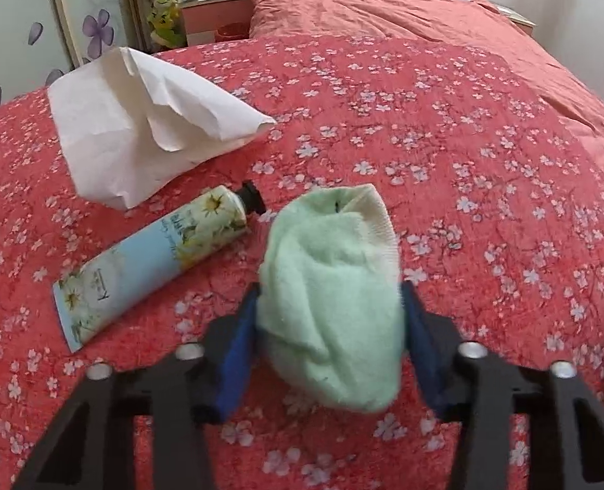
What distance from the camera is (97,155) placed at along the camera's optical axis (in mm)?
117

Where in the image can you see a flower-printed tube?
[158,265]

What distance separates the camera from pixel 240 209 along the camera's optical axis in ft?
0.44

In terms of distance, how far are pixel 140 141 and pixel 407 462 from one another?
0.569ft

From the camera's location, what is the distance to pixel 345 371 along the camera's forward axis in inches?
3.68

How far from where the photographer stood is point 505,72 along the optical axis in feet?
0.86

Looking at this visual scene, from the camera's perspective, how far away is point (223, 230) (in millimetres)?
130

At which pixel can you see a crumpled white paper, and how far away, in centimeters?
[142, 134], 12.9 centimeters

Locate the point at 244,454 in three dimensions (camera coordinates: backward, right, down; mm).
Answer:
(-98, -23, 77)

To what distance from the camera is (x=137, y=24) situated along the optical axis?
1.51 m

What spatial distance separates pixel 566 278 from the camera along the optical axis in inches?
5.16

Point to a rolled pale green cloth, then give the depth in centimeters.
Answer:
(329, 259), 11.2 centimeters

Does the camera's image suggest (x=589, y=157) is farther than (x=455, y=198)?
Yes

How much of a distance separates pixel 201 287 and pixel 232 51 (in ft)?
0.80

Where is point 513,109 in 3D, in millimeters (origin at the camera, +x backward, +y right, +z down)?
(-218, 185, -116)

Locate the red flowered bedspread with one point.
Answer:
(490, 197)

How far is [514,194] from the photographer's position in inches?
6.46

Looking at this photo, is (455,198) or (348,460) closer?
(348,460)

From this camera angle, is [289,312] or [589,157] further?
[589,157]

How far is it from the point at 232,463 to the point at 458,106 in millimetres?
267

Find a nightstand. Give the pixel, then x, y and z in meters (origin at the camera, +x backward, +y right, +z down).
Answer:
(214, 4), at (-1.307, -0.505, -1.250)
